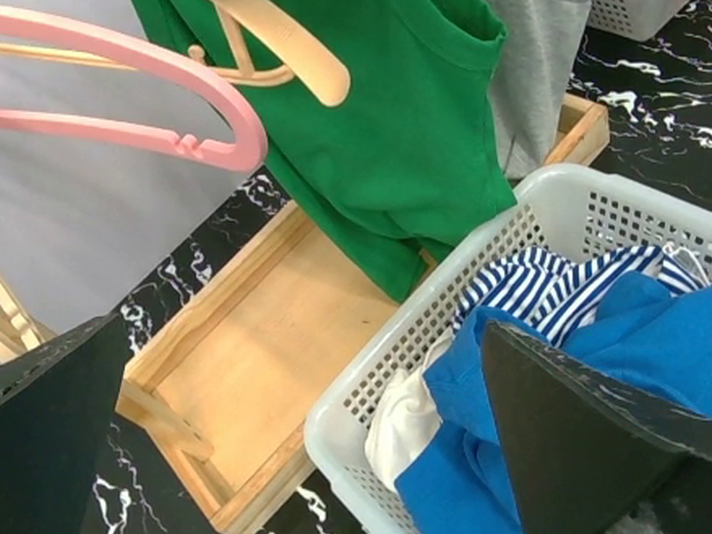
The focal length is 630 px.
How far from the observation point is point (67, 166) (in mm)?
697

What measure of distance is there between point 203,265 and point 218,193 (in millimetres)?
110

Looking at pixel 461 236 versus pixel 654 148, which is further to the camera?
pixel 654 148

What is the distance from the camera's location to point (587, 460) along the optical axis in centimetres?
9.9

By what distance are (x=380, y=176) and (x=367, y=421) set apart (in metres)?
0.215

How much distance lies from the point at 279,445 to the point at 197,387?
0.163m

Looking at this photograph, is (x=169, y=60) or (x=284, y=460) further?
(x=284, y=460)

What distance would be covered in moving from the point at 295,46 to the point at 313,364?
42.3 centimetres

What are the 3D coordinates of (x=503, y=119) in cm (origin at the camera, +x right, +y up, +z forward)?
(14.5, 14.6, 63.4)

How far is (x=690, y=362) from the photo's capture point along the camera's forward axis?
420 mm

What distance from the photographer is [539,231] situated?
60.8 cm

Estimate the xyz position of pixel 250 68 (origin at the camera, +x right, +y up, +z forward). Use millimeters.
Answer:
(-63, 119, 372)

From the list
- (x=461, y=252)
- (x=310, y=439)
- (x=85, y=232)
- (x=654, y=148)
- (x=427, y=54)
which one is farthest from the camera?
(x=85, y=232)

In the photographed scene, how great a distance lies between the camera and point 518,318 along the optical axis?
1.545 ft

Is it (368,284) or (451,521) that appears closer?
(451,521)

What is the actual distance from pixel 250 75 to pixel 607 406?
32.8 centimetres

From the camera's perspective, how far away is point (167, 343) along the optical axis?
716 millimetres

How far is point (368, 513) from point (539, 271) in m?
0.229

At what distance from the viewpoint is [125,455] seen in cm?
69.8

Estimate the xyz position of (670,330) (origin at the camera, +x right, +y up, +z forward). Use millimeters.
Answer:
(203, -41, 425)

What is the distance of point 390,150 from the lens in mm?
527

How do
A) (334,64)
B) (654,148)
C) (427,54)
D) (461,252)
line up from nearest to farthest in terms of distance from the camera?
(334,64), (427,54), (461,252), (654,148)

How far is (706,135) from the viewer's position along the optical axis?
67.2cm
